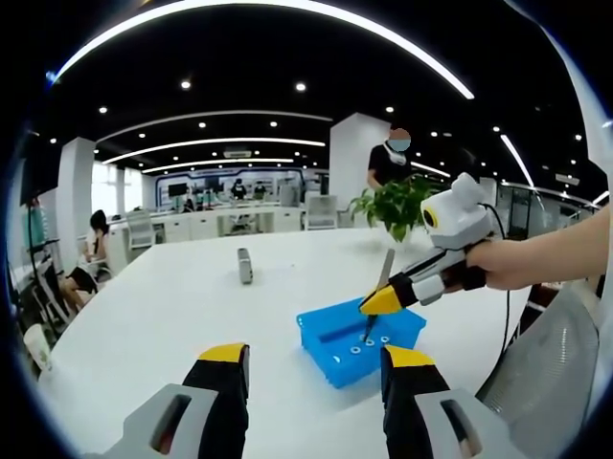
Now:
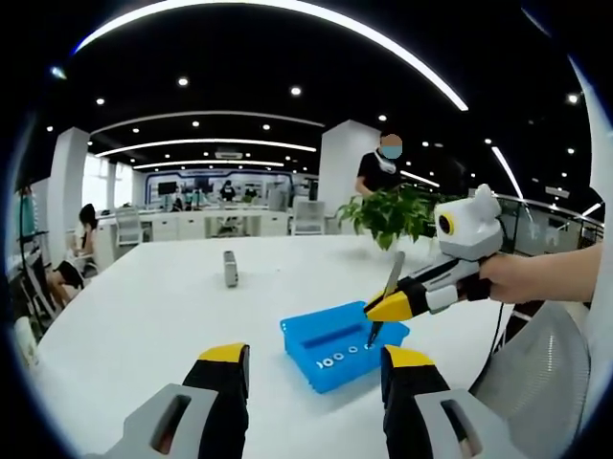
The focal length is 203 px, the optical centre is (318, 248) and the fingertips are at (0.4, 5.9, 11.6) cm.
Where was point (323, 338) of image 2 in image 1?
[339, 331]
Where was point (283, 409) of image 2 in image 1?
[298, 406]
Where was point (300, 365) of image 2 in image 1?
[316, 360]
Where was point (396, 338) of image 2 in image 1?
[412, 329]
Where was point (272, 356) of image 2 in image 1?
[288, 351]
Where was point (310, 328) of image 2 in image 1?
[326, 322]
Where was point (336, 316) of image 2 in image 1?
[351, 309]
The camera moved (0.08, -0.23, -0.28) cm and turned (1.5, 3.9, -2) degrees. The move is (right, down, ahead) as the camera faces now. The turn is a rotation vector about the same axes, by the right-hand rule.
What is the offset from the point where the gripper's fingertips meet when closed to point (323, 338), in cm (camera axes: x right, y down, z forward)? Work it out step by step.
In image 1: (339, 331)
Lens distortion: small
Without the rotation = (339, 331) rotated by (-1.5, -3.9, 2) degrees = (322, 337)
Shift in x = 322 - 323 = -1 px, too small to triangulate
Depth ≈ 31.9 cm
Right of the camera ≈ 0.8 cm
Down from the camera ≈ 15.1 cm
From the fingertips = (right, down, depth) - fingertips = (0.8, 15.1, 31.9) - (0.4, 5.9, 11.6) = (0.4, 9.2, 20.3) cm
Between the fingers? no
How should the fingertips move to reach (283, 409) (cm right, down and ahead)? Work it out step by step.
In image 1: (298, 406)
Lens distortion: too large to triangulate
Depth ≈ 17.9 cm
Right of the camera ≈ -4.0 cm
Down from the camera ≈ 18.8 cm
From the fingertips = (right, down, depth) - fingertips = (-4.0, 18.8, 17.9) - (0.4, 5.9, 11.6) = (-4.4, 12.9, 6.3) cm
Between the fingers? no
